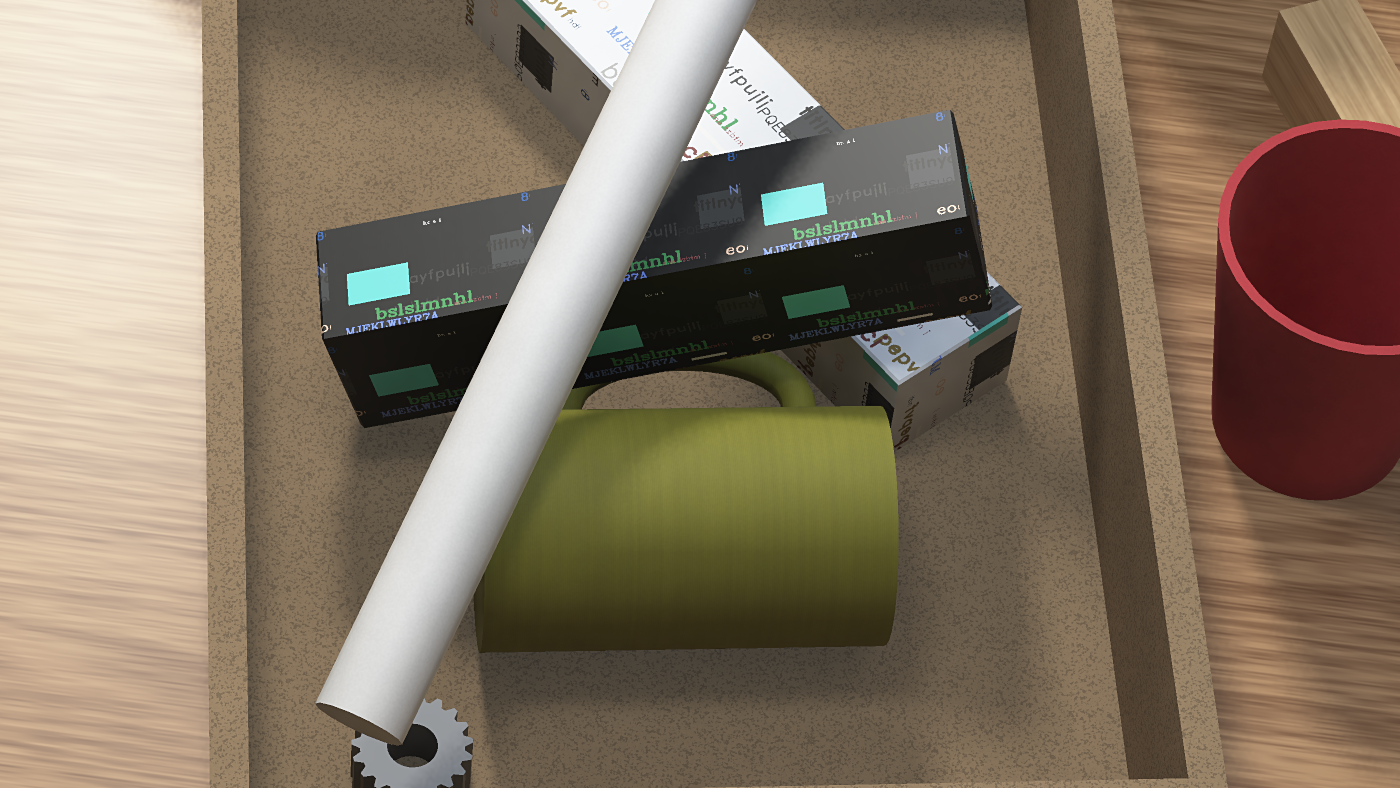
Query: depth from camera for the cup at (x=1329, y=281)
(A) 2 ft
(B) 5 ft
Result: (B) 5 ft
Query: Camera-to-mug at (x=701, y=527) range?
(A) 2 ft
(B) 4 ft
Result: (B) 4 ft
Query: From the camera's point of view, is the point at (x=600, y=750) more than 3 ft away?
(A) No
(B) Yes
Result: (B) Yes
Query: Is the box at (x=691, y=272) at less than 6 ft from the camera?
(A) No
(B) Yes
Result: (B) Yes
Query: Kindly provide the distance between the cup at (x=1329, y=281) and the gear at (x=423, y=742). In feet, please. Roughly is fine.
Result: 1 ft
